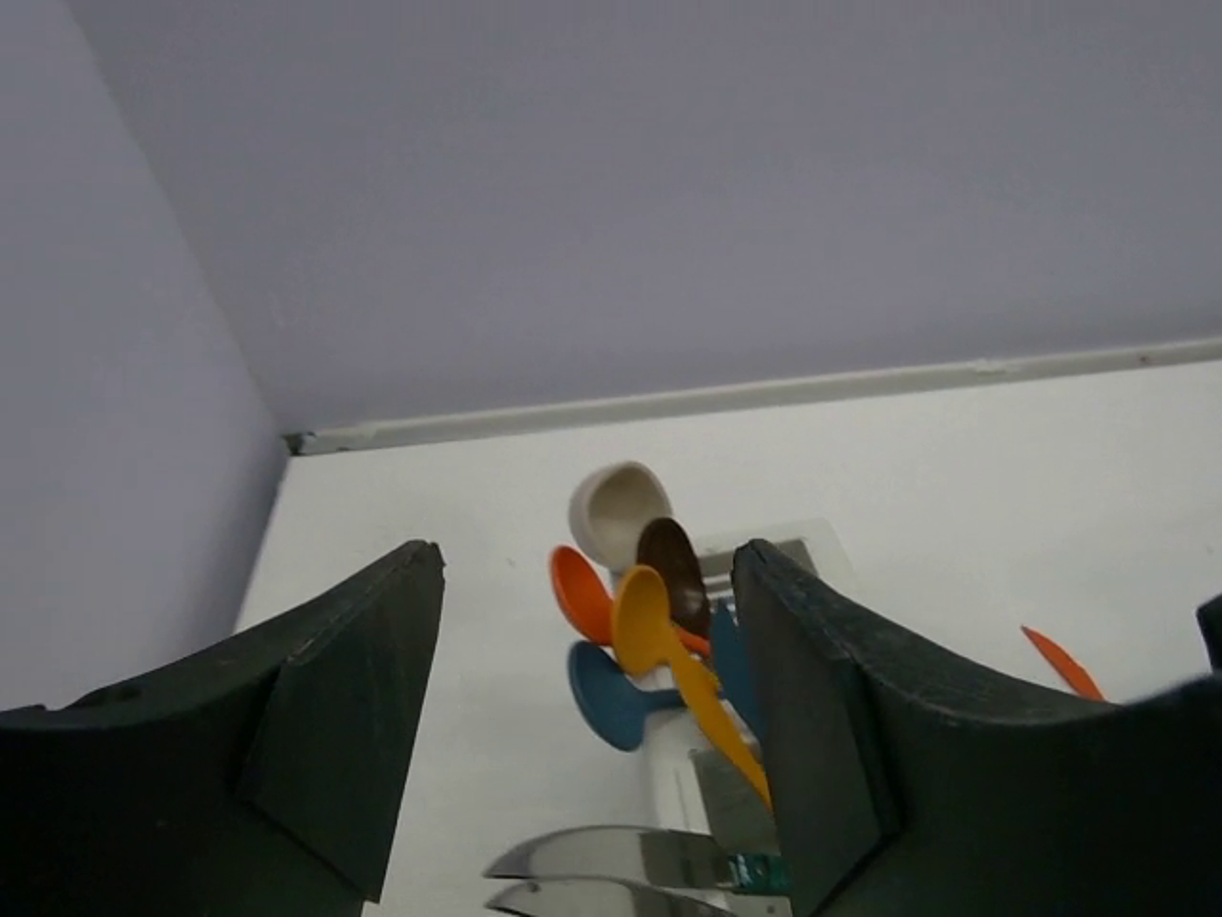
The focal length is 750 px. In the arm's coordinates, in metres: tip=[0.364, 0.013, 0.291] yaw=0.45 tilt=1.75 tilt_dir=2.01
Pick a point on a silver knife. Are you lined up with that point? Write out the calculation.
Silver knife: pixel (655, 858)
Where the gripper would land if it went straight down: below the picture
Gap right in the picture ≈ 0.008 m
Gap up in the picture ≈ -0.009 m (as if seen from straight overhead; perspective puts the point's pixel above the landing spot)
Picture right, in the arm's axes = (cos(yaw), sin(yaw)) = (cos(0.45), sin(0.45)) = (0.900, 0.435)
Picture up, in the arm's axes = (-sin(yaw), cos(yaw)) = (-0.435, 0.900)
Move = gap right × picture right + gap up × picture up = 0.008 × (0.900, 0.435) + (-0.009) × (-0.435, 0.900) = (0.011, -0.005) m
Goal = tip + move = (0.364, 0.013) + (0.011, -0.005) = (0.375, 0.008) m
Distance to move = √(0.011² + (-0.005)²) = 0.012 m
Lined up (within 0.02 m)? 0.012 < 0.02, so yes
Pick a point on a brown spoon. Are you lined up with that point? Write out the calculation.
Brown spoon: pixel (663, 549)
Where the gripper would land if it went straight down: below the picture
Gap right in the picture ≈ 0.015 m
Gap up in the picture ≈ 0.117 m
Picture right, in the arm's axes = (cos(yaw), sin(yaw)) = (cos(0.45), sin(0.45)) = (0.900, 0.435)
Picture up, in the arm's axes = (-sin(yaw), cos(yaw)) = (-0.435, 0.900)
Move = gap right × picture right + gap up × picture up = 0.015 × (0.900, 0.435) + 0.117 × (-0.435, 0.900) = (-0.037, 0.112) m
Goal = tip + move = (0.364, 0.013) + (-0.037, 0.112) = (0.327, 0.125) m
Distance to move = √((-0.037)² + 0.112²) = 0.118 m
Lined up (within 0.02 m)? 0.118 ≥ 0.02, so no
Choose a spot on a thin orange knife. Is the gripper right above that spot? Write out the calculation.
Thin orange knife: pixel (1066, 667)
Where the gripper would land if it went straight down: below the picture
Gap right in the picture ≈ 0.248 m
Gap up in the picture ≈ 0.150 m
Picture right, in the arm's axes = (cos(yaw), sin(yaw)) = (cos(0.45), sin(0.45)) = (0.900, 0.435)
Picture up, in the arm's axes = (-sin(yaw), cos(yaw)) = (-0.435, 0.900)
Move = gap right × picture right + gap up × picture up = 0.248 × (0.900, 0.435) + 0.150 × (-0.435, 0.900) = (0.158, 0.243) m
Goal = tip + move = (0.364, 0.013) + (0.158, 0.243) = (0.522, 0.256) m
Distance to move = √(0.158² + 0.243²) = 0.290 m
Lined up (within 0.02 m)? 0.290 ≥ 0.02, so no
